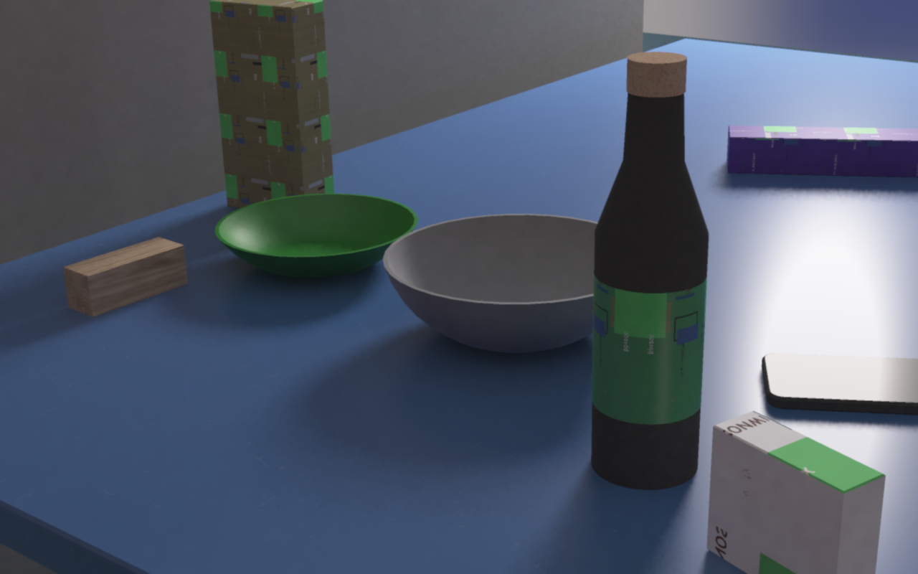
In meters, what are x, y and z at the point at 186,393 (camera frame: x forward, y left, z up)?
(0.852, 0.175, -0.068)

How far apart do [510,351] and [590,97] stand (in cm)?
78.2

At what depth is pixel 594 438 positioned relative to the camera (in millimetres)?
739

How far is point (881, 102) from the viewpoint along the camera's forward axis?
1553 millimetres

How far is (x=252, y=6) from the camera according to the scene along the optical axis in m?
1.14

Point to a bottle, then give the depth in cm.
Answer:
[650,293], 68.3 cm

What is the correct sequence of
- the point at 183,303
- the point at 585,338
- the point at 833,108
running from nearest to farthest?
1. the point at 585,338
2. the point at 183,303
3. the point at 833,108

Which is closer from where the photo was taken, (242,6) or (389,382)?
(389,382)

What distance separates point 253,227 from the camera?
1105 mm

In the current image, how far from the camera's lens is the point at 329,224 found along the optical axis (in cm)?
113.0

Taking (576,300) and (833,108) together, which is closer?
(576,300)

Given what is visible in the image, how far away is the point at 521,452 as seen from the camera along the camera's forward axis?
30.22 inches

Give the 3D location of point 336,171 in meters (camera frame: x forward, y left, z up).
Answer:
(1.327, 0.122, 0.115)

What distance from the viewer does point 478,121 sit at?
1.51m

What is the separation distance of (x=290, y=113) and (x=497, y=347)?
376 millimetres

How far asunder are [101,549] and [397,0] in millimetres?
984

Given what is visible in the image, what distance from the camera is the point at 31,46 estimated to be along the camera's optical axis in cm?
116.2

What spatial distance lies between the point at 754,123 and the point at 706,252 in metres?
0.82
